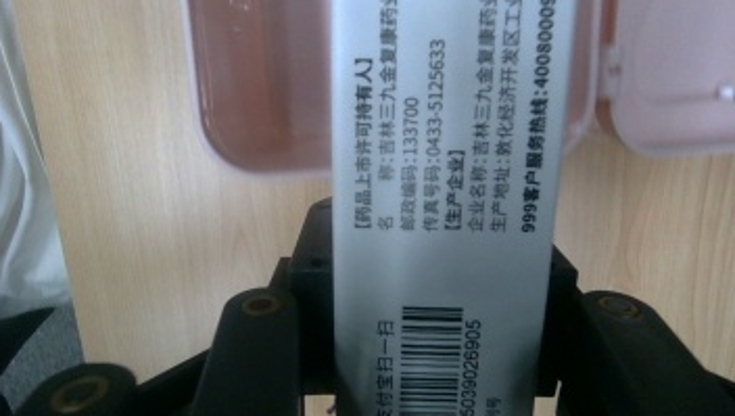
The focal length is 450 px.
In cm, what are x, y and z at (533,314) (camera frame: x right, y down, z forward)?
(2.7, 1.7, 7.2)

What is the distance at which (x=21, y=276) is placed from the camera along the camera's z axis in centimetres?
35.5

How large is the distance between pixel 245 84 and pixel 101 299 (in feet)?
0.641

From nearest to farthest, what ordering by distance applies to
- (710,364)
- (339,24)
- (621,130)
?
(339,24) → (621,130) → (710,364)

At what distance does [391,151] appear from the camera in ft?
0.219

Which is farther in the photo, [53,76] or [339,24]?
[53,76]

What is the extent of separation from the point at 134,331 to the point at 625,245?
367mm

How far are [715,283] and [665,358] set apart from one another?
1.162ft

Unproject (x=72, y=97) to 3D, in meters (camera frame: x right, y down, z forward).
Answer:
(-0.191, -0.071, 0.290)

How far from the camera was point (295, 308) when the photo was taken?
2.97 inches

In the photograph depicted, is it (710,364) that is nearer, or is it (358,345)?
(358,345)

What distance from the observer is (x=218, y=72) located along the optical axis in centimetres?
19.4

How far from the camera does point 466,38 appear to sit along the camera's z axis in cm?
6.3

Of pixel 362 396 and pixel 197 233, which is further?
pixel 197 233

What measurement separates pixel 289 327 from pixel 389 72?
0.135 feet

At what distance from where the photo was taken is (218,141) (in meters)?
0.186

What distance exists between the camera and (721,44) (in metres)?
0.287

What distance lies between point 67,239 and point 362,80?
328 millimetres

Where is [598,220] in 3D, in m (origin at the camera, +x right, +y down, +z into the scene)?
(0.164, 0.009, 0.322)

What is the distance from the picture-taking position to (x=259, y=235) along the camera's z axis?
31.8cm

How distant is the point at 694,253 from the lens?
331 mm

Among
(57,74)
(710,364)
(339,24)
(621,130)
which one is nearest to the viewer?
(339,24)

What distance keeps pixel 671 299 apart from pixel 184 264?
363 millimetres
